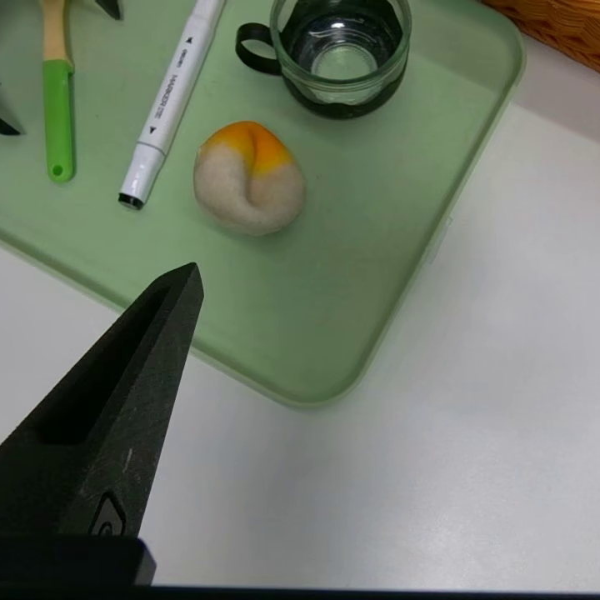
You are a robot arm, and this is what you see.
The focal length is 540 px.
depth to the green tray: 12.4 inches
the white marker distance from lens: 12.5 inches
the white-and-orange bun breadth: 2.4 inches
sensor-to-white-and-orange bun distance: 11.3 inches
